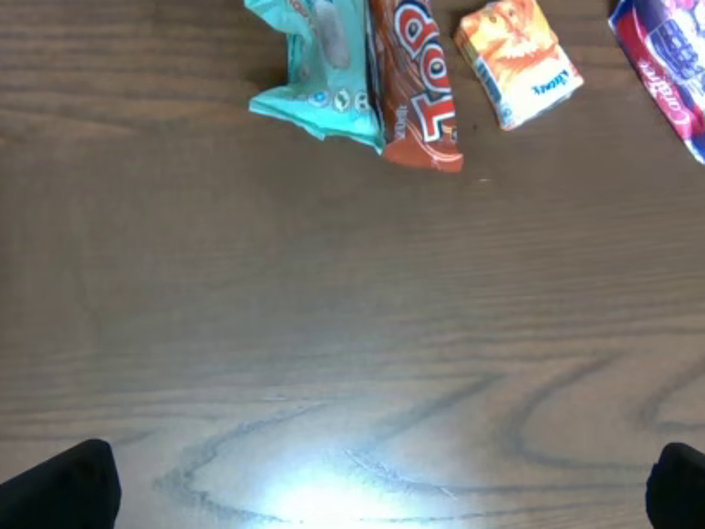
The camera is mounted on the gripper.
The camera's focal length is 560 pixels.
distance camera to point (680, 252): 15 in
point (50, 31) ↔ point (597, 209) distance: 14 in
distance from point (93, 305) to point (64, 392): 2 in
line length point (405, 207) to point (674, 131): 8 in
depth of point (674, 131): 15 in
depth of point (50, 31): 14 in
